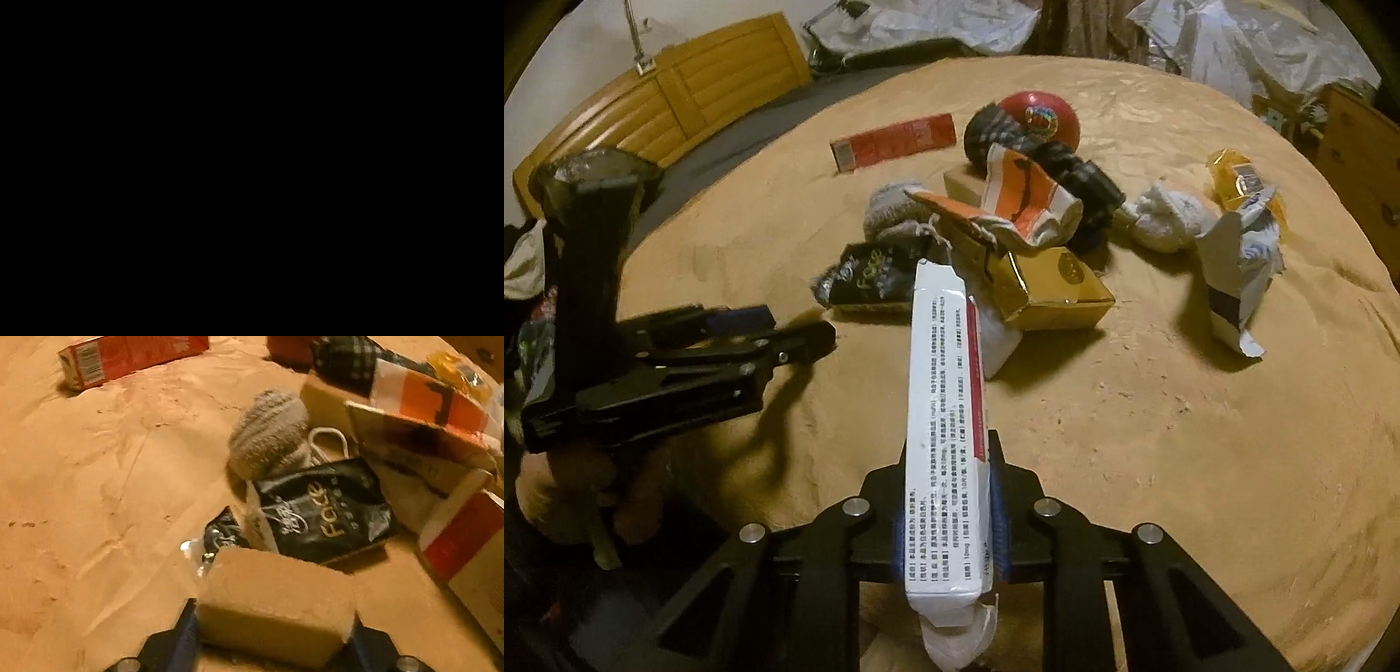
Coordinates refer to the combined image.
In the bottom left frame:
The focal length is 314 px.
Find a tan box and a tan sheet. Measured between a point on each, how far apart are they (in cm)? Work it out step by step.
Tan box: at (274, 620), depth ≈ 9.5 cm
Tan sheet: at (11, 527), depth ≈ 12.2 cm
Difference across the image ≈ 14.0 cm
Depth difference = 12.2 - 9.5 = 2.7 cm
Straight-line distance = √(difference across the image² + depth difference²) = √(14.0² + 2.7²) = 14.3 cm
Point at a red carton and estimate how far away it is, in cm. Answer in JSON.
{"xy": [137, 349], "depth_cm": 21.2}
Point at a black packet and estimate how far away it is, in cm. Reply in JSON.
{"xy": [322, 514], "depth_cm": 13.1}
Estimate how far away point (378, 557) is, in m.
0.152
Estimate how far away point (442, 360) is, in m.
0.300
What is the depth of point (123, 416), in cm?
18.6
